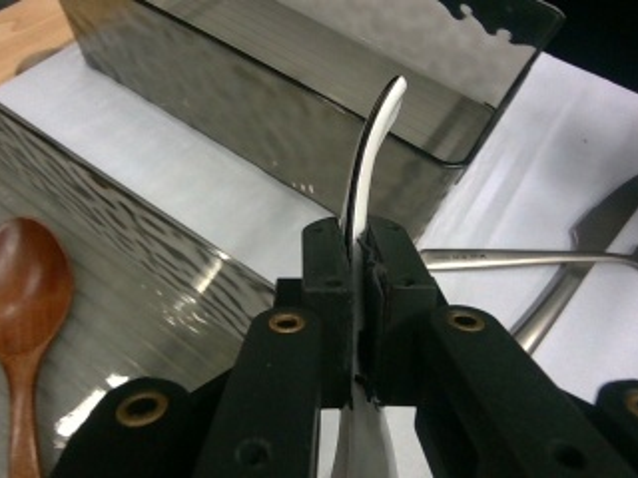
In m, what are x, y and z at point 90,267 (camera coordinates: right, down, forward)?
(-0.117, 0.015, 0.218)

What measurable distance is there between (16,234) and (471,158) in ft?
0.670

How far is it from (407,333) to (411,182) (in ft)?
0.422

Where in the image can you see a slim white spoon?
(371,150)

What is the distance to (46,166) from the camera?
19.0cm

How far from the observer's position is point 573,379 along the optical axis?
8.66 inches

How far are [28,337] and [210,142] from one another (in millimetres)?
146

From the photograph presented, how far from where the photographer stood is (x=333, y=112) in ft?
0.627

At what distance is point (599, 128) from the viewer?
317 mm

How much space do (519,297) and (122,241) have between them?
0.212 meters

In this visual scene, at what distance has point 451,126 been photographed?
298mm

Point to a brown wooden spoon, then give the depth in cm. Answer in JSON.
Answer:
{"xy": [20, 299], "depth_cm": 18.4}

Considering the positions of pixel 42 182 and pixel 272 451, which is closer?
pixel 272 451

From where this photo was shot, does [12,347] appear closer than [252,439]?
No

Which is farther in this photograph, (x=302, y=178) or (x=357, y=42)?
(x=357, y=42)

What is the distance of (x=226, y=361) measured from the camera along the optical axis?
203 mm

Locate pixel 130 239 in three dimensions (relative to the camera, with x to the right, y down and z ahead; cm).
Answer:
(-8.8, 0.0, 20.0)

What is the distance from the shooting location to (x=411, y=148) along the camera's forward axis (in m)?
0.181

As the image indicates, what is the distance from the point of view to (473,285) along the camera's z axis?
0.788 feet
